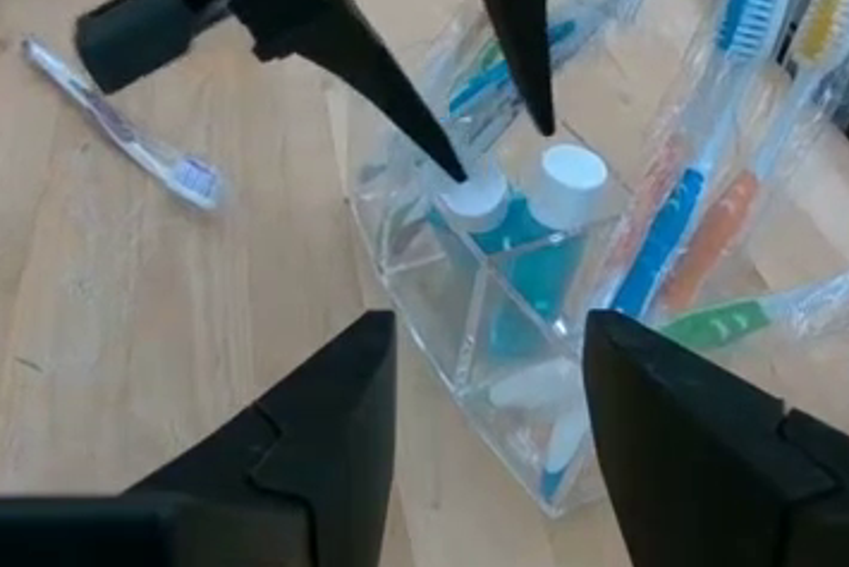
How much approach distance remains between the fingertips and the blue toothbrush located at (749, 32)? 13.5 cm along the approach axis.
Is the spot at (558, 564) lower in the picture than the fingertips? Yes.
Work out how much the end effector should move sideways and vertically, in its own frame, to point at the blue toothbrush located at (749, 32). You'd move 8.8 cm to the right and 2.5 cm up.
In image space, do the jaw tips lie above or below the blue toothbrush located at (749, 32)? The jaw tips appear below the blue toothbrush located at (749, 32) in the image.
